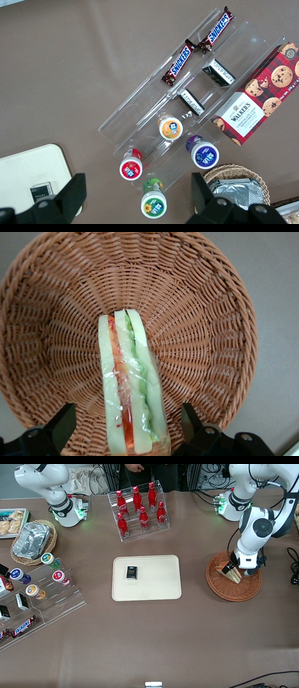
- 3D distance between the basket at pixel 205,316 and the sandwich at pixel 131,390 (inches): 5.6
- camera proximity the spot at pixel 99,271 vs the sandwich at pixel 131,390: sandwich at pixel 131,390
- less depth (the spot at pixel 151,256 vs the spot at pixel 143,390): spot at pixel 143,390
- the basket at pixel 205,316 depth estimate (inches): 9.1
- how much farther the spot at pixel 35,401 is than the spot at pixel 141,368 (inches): 2.4
